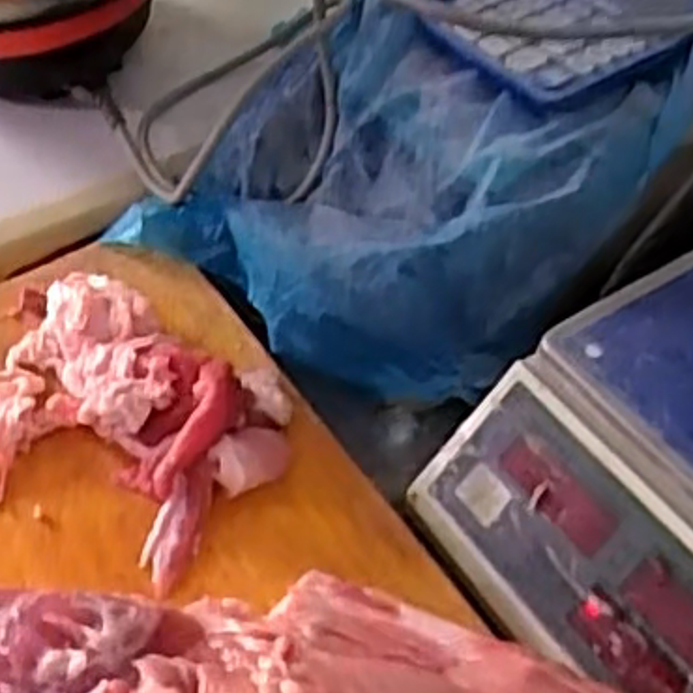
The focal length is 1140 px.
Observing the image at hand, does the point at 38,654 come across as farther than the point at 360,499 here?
No

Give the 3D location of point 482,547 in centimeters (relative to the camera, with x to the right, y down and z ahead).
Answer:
(7.0, 10.4, 60.9)

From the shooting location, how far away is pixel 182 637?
0.521 meters

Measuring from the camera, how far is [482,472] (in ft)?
2.026

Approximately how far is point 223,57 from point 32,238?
10.53 inches

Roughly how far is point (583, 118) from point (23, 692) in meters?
0.420

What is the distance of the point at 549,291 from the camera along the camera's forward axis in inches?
25.11

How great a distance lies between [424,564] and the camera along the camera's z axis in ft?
1.982

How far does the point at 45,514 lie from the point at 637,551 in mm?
307

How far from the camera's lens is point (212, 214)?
2.369 feet

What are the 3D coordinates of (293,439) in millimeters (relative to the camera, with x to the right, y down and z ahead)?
(-30, 52, 642)

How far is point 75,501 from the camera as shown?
2.045 feet

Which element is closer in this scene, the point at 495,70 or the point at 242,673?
the point at 242,673

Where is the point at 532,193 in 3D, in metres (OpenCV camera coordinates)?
(0.103, -0.085, 0.636)

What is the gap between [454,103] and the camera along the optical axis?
67.4 centimetres

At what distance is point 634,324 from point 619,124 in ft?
0.394

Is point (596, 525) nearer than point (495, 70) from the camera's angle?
Yes

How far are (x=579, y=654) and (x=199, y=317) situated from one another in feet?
0.942

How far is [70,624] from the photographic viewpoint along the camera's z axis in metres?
0.497

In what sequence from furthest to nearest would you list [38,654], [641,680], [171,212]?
1. [171,212]
2. [641,680]
3. [38,654]

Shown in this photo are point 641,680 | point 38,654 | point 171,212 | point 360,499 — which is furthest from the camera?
point 171,212

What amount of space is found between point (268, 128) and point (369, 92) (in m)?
0.080

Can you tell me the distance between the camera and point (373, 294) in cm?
64.3
